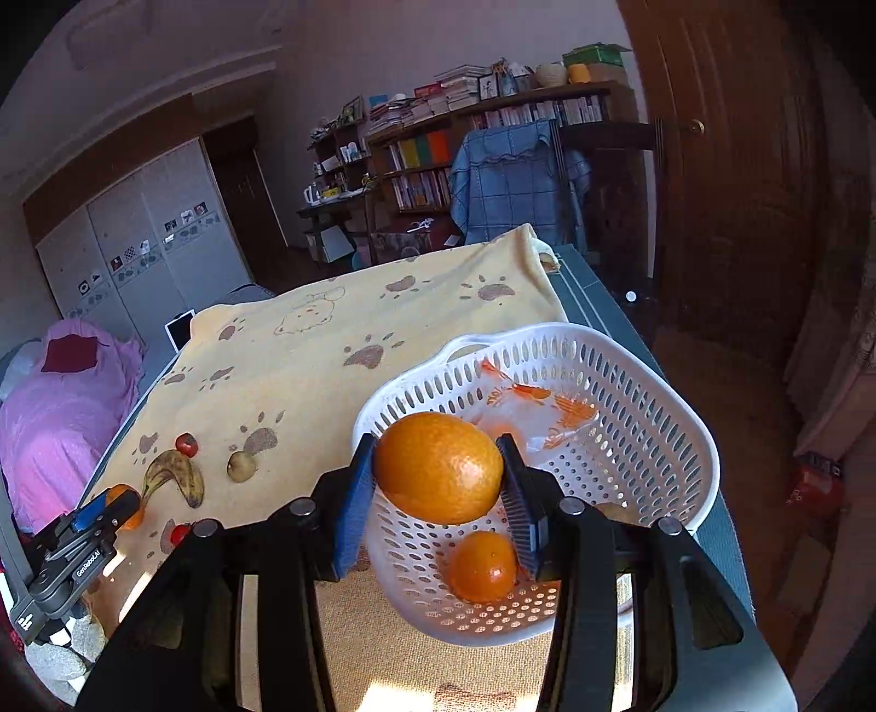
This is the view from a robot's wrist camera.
The distance from the camera to the smooth orange at pixel (436, 465) is 10 cm.
Seen from the camera, of the small round fruit at pixel (482, 569) and the white slotted basket the further one is the white slotted basket.
Relative to the camera, the plastic bag at pixel (540, 419) sits at a depth of 18 cm.
